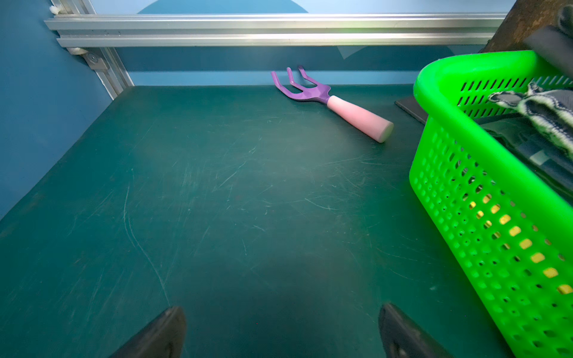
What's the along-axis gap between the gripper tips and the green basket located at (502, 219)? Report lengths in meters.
0.043
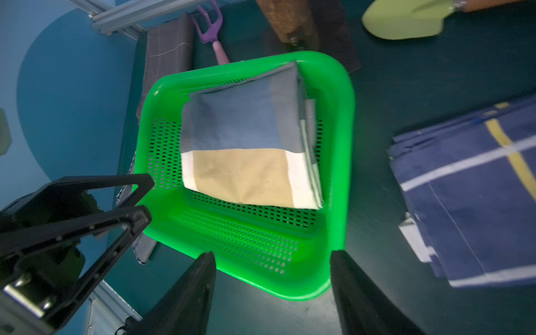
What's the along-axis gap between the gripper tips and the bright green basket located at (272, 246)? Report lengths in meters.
0.135
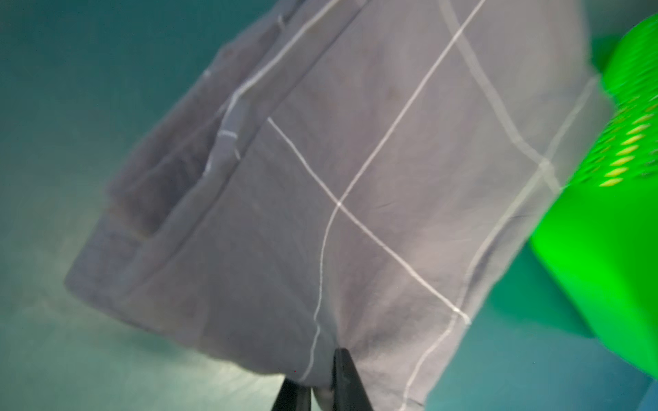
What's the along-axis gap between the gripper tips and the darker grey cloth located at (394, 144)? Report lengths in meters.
0.051
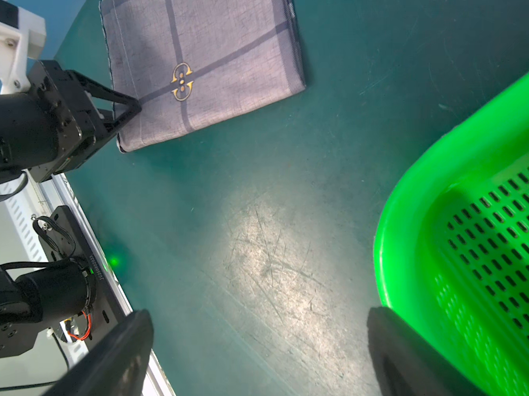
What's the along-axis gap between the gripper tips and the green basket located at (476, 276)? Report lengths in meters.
0.081
